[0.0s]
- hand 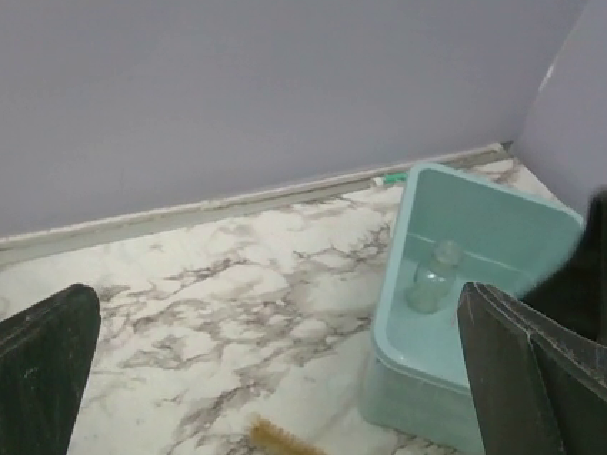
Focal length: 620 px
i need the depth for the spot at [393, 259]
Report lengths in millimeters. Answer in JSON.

{"value_mm": 599}

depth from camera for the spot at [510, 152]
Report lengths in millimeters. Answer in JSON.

{"value_mm": 1078}

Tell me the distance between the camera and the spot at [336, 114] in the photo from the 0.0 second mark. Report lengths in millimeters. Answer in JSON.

{"value_mm": 816}

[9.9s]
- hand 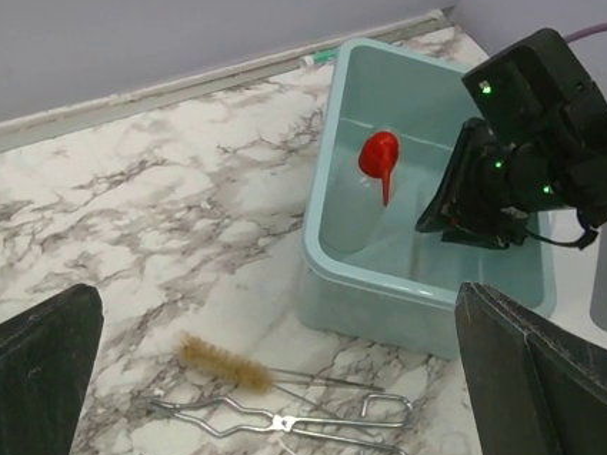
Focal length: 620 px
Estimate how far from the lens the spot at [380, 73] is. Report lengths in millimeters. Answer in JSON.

{"value_mm": 655}

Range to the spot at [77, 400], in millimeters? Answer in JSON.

{"value_mm": 135}

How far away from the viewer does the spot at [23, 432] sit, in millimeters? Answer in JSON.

{"value_mm": 107}

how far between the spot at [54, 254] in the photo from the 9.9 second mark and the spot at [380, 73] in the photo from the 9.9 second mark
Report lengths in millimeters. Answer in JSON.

{"value_mm": 376}

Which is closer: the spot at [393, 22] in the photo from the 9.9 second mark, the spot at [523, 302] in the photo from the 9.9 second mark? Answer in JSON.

{"value": "spot at [523, 302] in the photo from the 9.9 second mark"}

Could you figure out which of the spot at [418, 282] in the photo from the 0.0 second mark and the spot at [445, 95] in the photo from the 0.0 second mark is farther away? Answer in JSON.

{"value": "spot at [445, 95] in the photo from the 0.0 second mark"}

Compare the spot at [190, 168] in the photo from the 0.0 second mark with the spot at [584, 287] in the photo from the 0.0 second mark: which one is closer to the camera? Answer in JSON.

{"value": "spot at [584, 287] in the photo from the 0.0 second mark"}

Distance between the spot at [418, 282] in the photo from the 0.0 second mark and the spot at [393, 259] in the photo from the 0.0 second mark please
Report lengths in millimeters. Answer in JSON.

{"value_mm": 148}

